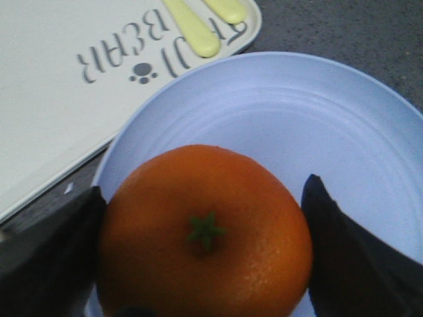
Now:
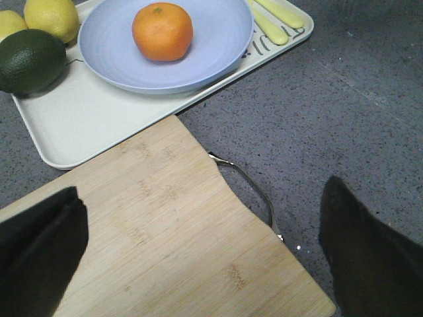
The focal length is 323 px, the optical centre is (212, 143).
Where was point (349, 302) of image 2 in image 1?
on the gripper
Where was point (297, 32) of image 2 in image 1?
[235, 31]
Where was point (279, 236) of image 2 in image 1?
out of view
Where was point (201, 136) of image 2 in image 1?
hidden
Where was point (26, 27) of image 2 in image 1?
out of view
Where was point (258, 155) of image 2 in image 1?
hidden
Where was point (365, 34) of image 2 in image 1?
[340, 34]
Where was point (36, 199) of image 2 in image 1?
out of view
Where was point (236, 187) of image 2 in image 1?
out of view
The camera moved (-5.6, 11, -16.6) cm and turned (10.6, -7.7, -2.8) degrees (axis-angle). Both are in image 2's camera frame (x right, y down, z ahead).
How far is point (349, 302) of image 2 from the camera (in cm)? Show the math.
Match in image 1: it moves with the camera, so can't triangulate
Depth ~ 8.5 cm
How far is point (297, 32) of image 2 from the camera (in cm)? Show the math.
Match in image 1: (235, 31)
Lens distortion: small
Corrected for the turn = (235, 31) rotated by (-10.6, 7.7, 2.8) degrees = (281, 95)
Disparity in y = 95 - 32 = 63 px
Pixels from centre = 95 - 143 = -48 px
Depth = (focal length * move down - pixels from centre * move ahead) / disparity = (323 * 11 - (-48) * (-16.6)) / 63 = (3553 - 796.8) / 63 = 2756.2 / 63 = 43.7 cm
